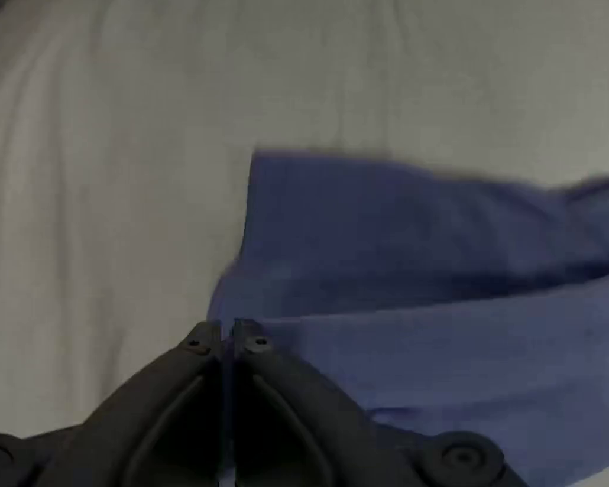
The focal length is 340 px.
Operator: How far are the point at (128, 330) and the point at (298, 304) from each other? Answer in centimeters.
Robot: About 8.7 cm.
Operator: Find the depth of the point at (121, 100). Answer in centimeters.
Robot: About 20.2 cm.
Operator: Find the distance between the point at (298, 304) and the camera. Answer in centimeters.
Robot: About 16.4 cm.
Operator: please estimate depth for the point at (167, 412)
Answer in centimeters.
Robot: About 6.6 cm.
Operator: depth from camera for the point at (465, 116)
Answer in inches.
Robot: About 8.2 in.
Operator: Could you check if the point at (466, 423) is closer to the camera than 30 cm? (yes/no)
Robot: Yes.
